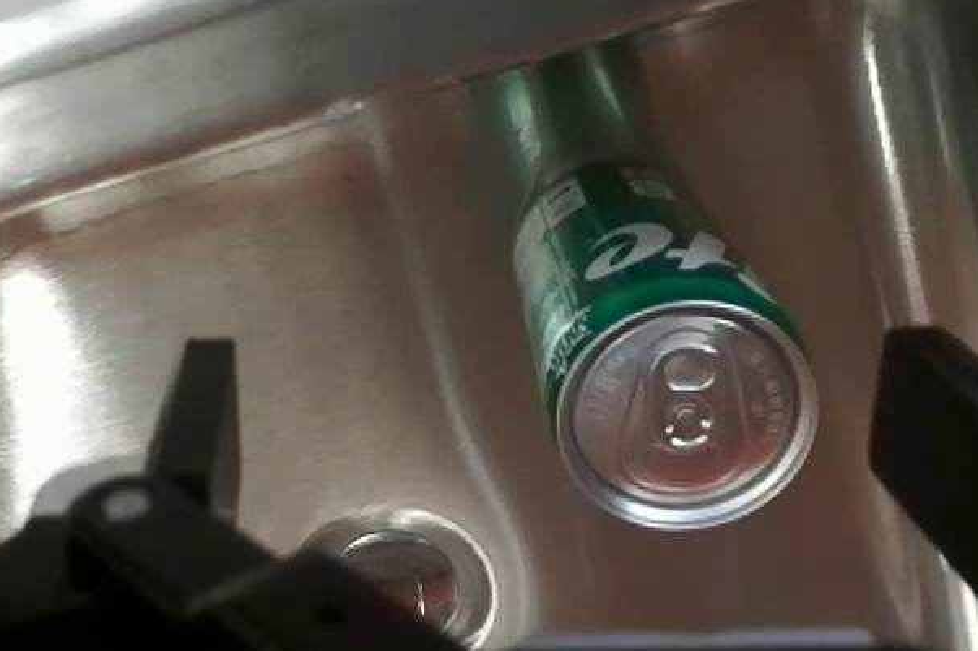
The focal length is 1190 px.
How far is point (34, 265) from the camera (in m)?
0.348
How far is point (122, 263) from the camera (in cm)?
34.6
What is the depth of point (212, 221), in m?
0.341
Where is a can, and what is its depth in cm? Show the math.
Pixel: (665, 336)
Edge pixels: (527, 327), (736, 258)
Size in the image = √((736 - 527)² + (327 - 258)²) = 220 px
Real size ≈ 5.2 cm
Distance from the camera = focal length · real size / size in the image = 1190 · 5.2 / 220 = 28.1 cm
